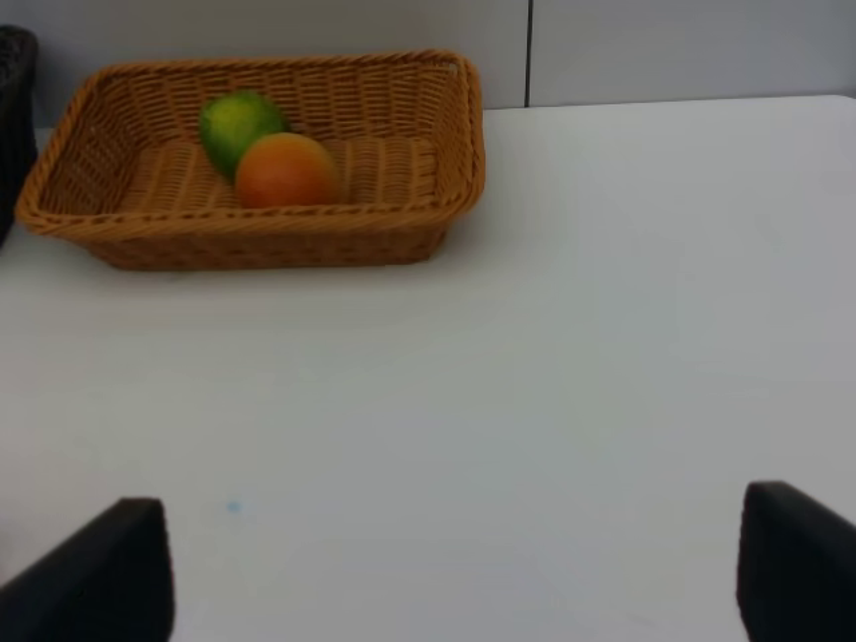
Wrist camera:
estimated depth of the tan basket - 523 millimetres
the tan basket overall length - 294 millimetres
